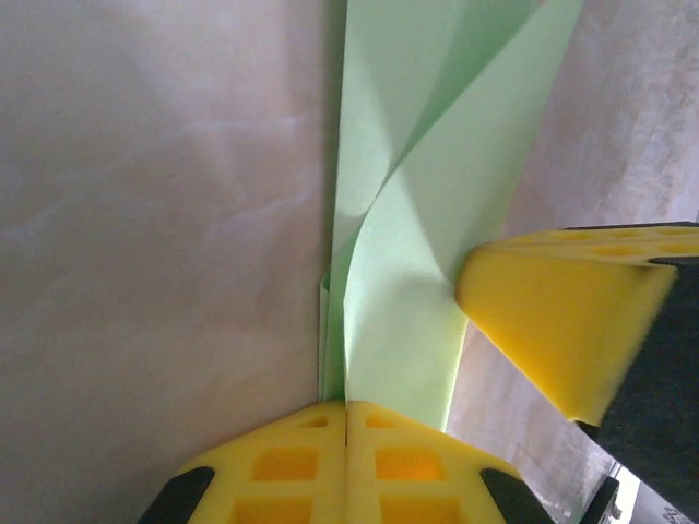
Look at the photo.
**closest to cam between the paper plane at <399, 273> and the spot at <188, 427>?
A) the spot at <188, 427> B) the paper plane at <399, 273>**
A

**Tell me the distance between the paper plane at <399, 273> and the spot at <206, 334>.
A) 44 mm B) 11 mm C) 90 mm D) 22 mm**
A

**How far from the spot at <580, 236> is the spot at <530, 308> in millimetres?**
35 mm

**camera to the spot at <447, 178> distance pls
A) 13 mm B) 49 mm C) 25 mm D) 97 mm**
D

